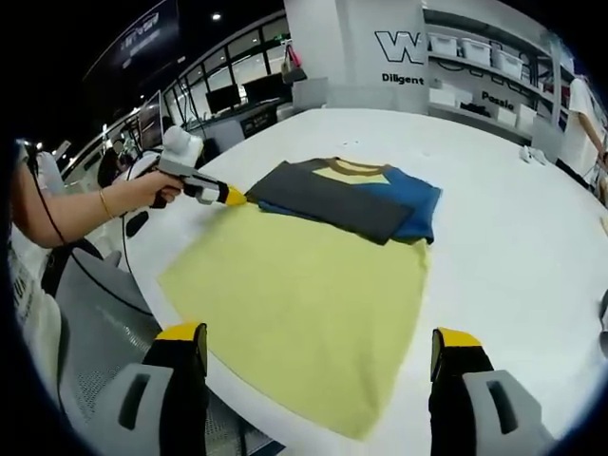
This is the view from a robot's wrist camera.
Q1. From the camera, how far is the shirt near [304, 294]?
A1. Approx. 22.0 centimeters.

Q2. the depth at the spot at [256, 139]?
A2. Approx. 73.1 centimeters.

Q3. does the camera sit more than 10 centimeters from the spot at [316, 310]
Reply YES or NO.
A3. YES.

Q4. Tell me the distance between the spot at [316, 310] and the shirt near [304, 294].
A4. Approx. 2.4 centimeters.

